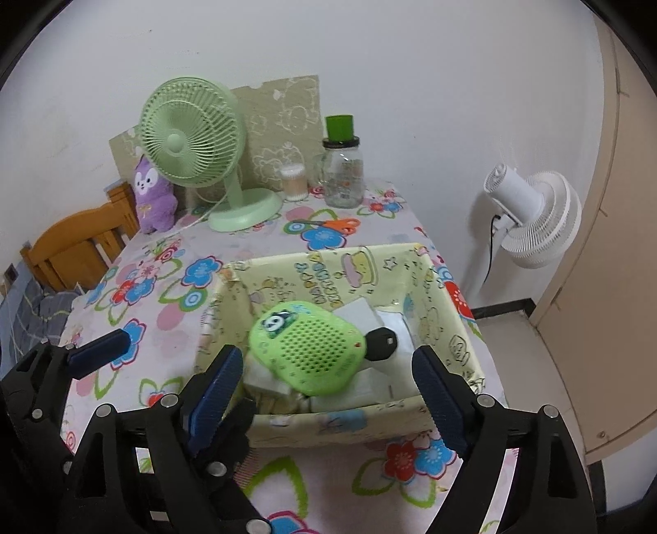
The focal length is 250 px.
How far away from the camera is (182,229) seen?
0.519 metres

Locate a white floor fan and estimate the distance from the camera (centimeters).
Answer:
(530, 214), 45.8 centimeters

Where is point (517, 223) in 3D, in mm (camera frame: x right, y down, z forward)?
(494, -151, 507)

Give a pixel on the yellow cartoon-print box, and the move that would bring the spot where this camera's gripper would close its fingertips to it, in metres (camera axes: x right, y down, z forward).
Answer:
(329, 263), offset (0.001, -0.053, 0.109)

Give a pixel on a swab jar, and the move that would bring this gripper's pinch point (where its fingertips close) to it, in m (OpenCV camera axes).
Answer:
(294, 181), offset (-0.072, -0.254, 0.389)

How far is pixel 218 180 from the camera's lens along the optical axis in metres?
0.399

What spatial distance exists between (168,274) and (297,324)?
1.090ft

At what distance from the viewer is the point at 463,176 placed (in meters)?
0.593

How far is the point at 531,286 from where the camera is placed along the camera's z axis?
98.2 centimetres

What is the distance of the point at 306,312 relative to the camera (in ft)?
0.710

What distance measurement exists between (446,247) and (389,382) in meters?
0.690

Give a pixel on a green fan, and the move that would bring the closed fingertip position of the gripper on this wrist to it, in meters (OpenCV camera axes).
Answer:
[193, 136], offset (-0.207, -0.261, 0.175)

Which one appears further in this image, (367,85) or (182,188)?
(182,188)

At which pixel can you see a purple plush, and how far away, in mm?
(154,193), 476 mm

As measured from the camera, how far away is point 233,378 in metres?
0.096

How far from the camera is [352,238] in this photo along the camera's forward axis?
41.8 cm

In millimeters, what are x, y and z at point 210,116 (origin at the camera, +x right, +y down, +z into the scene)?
(-174, -247, 289)

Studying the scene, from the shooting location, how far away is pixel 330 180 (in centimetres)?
46.3

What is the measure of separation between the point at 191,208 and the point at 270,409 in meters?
0.614

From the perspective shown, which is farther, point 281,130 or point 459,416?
point 281,130

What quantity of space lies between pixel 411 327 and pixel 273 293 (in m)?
0.147

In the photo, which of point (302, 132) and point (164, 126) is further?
point (302, 132)

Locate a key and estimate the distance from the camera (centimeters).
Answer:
(380, 343), 19.4 centimeters
